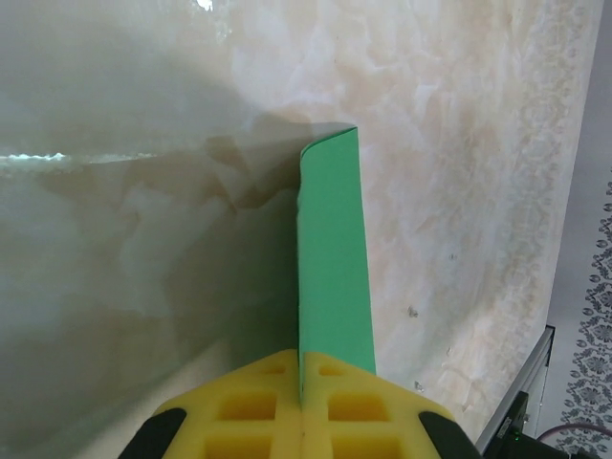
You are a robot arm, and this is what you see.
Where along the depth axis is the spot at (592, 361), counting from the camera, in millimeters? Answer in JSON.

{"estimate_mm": 641}

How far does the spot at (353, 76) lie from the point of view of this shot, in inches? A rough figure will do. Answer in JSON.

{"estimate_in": 5}

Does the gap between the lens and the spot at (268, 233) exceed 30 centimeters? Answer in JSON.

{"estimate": false}

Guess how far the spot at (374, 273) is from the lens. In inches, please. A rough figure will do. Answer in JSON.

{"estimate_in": 6}

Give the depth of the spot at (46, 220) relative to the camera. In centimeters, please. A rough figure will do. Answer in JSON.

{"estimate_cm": 7}

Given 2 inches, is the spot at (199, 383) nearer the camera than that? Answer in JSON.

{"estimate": false}

